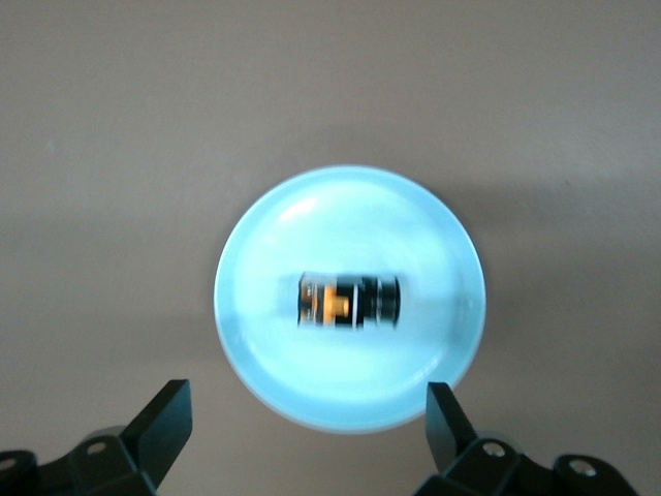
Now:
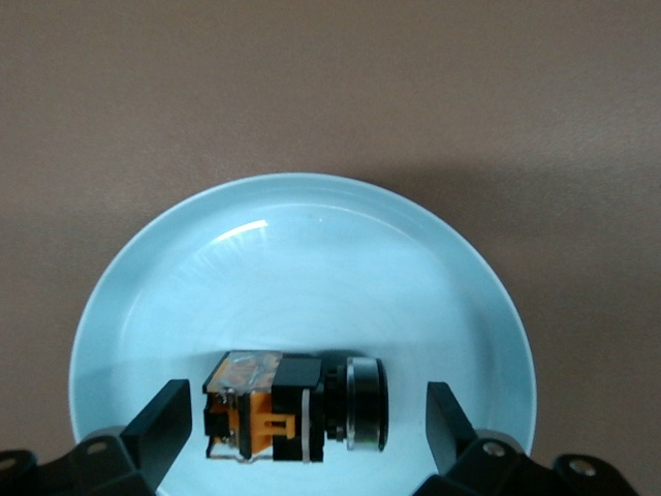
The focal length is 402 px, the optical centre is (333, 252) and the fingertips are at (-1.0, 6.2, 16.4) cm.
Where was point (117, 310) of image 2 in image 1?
[238, 249]
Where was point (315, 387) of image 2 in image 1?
[360, 286]
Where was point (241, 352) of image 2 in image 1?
[312, 272]
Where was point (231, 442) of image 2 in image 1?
[311, 315]
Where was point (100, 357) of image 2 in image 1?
[230, 273]
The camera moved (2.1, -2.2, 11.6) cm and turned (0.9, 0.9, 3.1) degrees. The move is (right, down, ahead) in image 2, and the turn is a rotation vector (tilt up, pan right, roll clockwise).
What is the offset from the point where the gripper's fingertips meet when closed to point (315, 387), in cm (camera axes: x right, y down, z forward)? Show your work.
Match in image 1: (360, 286)
Lens distortion: small
With the camera's turn undone = (360, 286) rotated by (-0.9, -0.9, -3.1) degrees = (356, 291)
Shift in y = 291 - 387 = -96 px
Pixels from centre = 291 - 252 = 39 px
Depth = (focal length × move down - pixels from centre × move ahead) / shift = (402 × (-2.2) - 39 × 11.6) / (-96) = (-884.4 - 452.4) / (-96) = -1336.8 / (-96) = 13.9 cm
Right of the camera = (x - centre x) × depth / focal length = (315 - 333) × 13.9 / 402 = -0.6 cm
Down from the camera = (y - centre y) × depth / focal length = (387 - 252) × 13.9 / 402 = 4.7 cm
Offset = (right, down, depth) - fingertips = (-0.6, 4.7, 13.9) - (-1.0, 6.2, 16.4) = (0.4, -1.5, -2.5) cm
Between the fingers? maybe
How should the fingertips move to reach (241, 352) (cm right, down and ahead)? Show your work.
Match in image 1: (312, 272)
Lens distortion: small
With the camera's turn undone = (312, 272) rotated by (-0.9, -0.9, -3.1) degrees = (307, 280)
Shift in y = 280 - 352 = -72 px
Pixels from centre = 280 - 252 = 28 px
Depth = (focal length × move down - pixels from centre × move ahead) / shift = (402 × (-2.2) - 28 × 11.6) / (-72) = (-884.4 - 324.8) / (-72) = -1209.2 / (-72) = 16.8 cm
Right of the camera = (x - centre x) × depth / focal length = (241 - 333) × 16.8 / 402 = -3.8 cm
Down from the camera = (y - centre y) × depth / focal length = (352 - 252) × 16.8 / 402 = 4.2 cm
Offset = (right, down, depth) - fingertips = (-3.8, 4.2, 16.8) - (-1.0, 6.2, 16.4) = (-2.8, -2.0, 0.4) cm
Between the fingers? no
